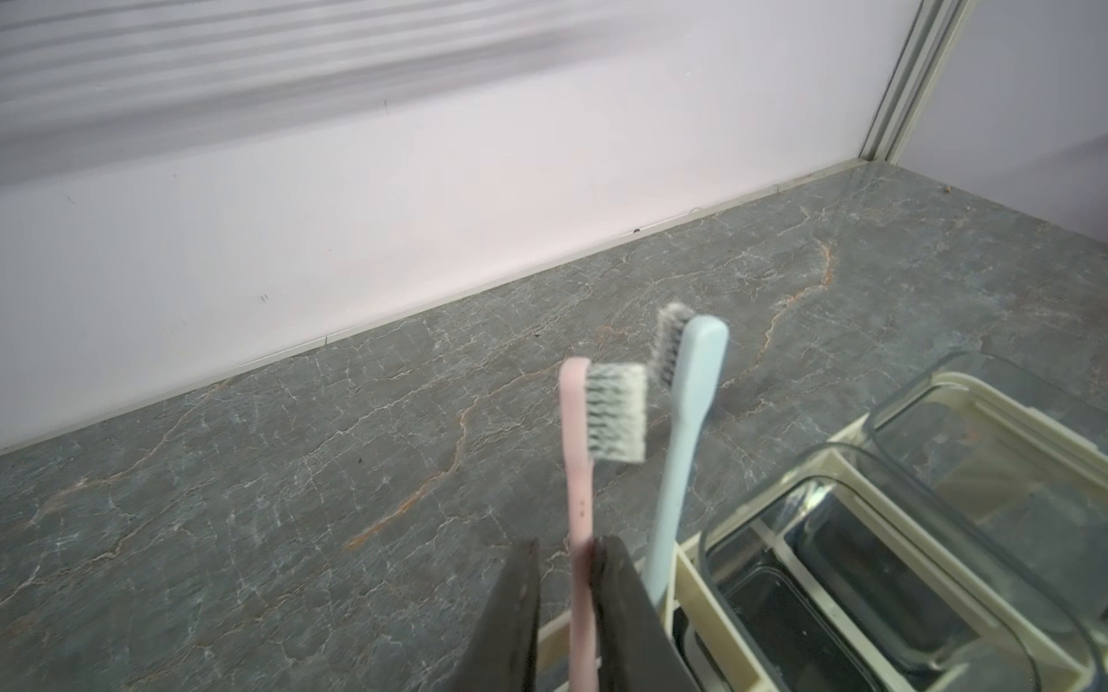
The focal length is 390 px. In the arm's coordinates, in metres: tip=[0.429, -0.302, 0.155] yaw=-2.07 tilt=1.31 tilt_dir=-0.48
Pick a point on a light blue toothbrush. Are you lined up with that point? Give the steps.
Light blue toothbrush: pixel (690, 344)
Spot straight below the gripper: (583, 679)
Gap right in the picture ≈ 0.033 m
Gap up in the picture ≈ 0.028 m
Picture right, in the arm's axes = (cos(yaw), sin(yaw)) = (cos(-2.07), sin(-2.07)) = (-0.479, -0.878)
Picture up, in the arm's axes = (-sin(yaw), cos(yaw)) = (0.878, -0.479)
Move = gap right × picture right + gap up × picture up = 0.033 × (-0.479, -0.878) + 0.028 × (0.878, -0.479) = (0.009, -0.042) m
New position = tip + move = (0.429, -0.302) + (0.009, -0.042) = (0.438, -0.344) m
Distance to move = √(0.009² + (-0.042)²) = 0.043 m
Lined up (within 0.02 m)? 0.043 ≥ 0.02, so no
